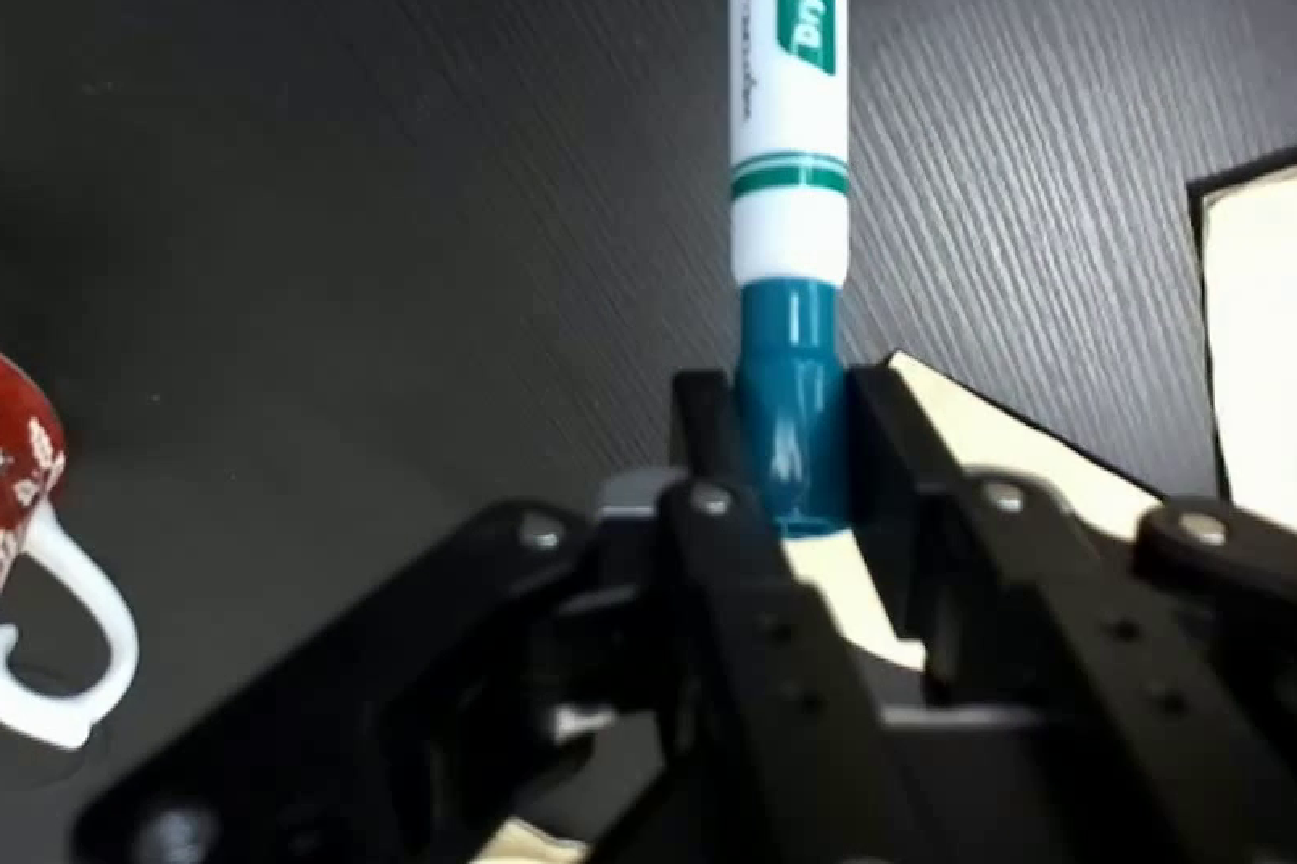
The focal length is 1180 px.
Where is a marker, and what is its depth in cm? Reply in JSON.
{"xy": [785, 94], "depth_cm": 16.1}
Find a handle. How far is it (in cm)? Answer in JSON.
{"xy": [53, 719], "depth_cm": 32.6}
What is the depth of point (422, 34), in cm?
31.2
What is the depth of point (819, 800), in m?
0.077
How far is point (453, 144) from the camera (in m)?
0.329
